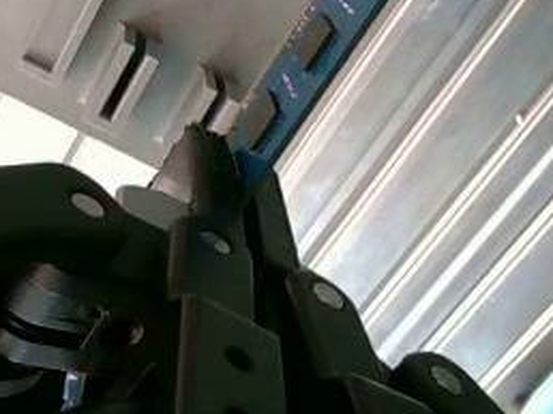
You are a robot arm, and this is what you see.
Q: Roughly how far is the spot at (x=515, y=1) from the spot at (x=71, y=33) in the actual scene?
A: ~177 mm
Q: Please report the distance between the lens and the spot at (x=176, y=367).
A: ~91 mm
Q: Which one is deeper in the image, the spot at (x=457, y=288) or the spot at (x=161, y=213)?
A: the spot at (x=457, y=288)
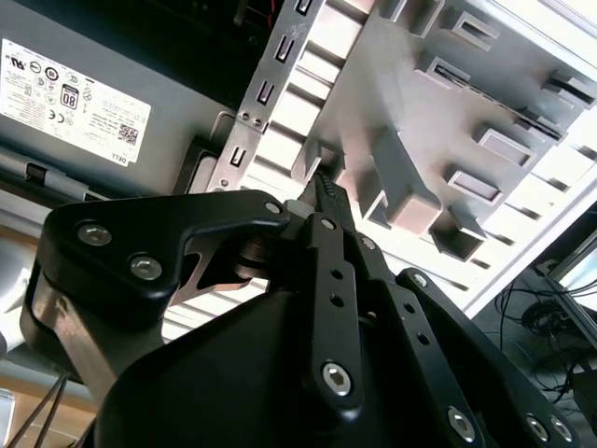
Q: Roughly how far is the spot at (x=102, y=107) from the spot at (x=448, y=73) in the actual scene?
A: ~261 mm
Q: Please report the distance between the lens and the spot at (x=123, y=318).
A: ~73 mm
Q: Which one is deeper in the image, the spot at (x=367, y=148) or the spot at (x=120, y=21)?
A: the spot at (x=367, y=148)
